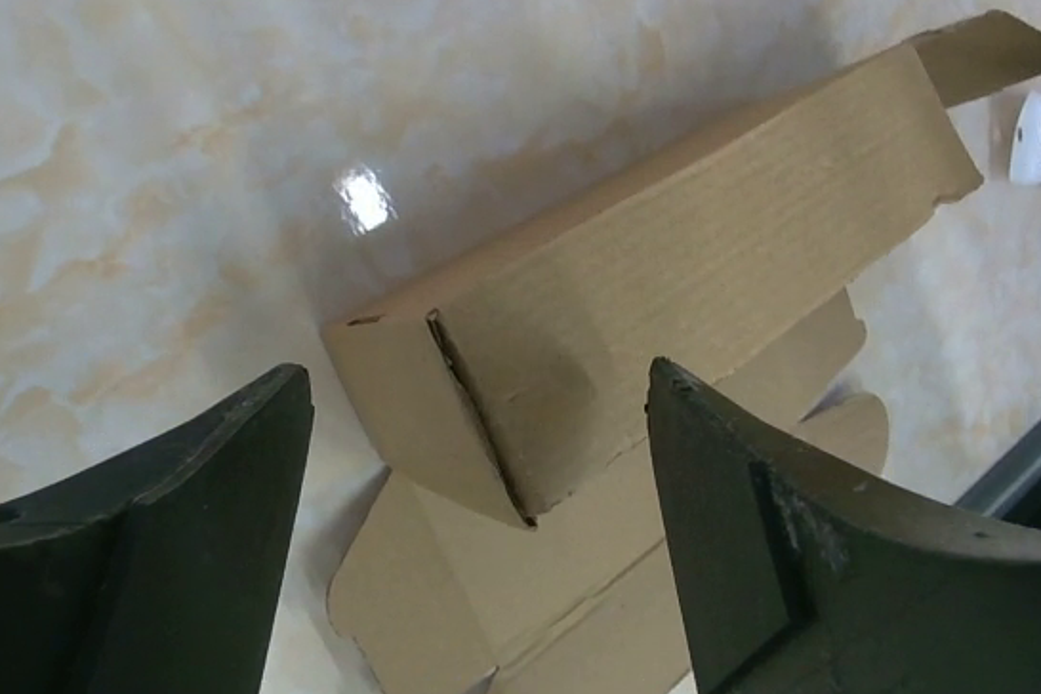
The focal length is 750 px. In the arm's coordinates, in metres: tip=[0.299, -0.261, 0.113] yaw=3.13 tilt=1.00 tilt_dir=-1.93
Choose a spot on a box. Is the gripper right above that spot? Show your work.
Box: pixel (506, 559)
Going straight down, the gripper lands at: (463, 379)
Offset right in the picture ≈ 0.064 m
Offset up in the picture ≈ -0.073 m
Picture right, in the arm's axes = (cos(yaw), sin(yaw)) = (cos(3.13), sin(3.13)) = (-1.000, 0.012)
Picture up, in the arm's axes = (-sin(yaw), cos(yaw)) = (-0.012, -1.000)
Move = offset right · picture right + offset up · picture up = 0.064 · (-1.000, 0.012) + (-0.073) · (-0.012, -1.000) = (-0.063, 0.074) m
Target = tip + move = (0.299, -0.261) + (-0.063, 0.074) = (0.236, -0.187) m
Distance to move = √((-0.063)² + 0.074²) = 0.097 m
Lined up (within 0.02 m)? 0.097 ≥ 0.02, so no
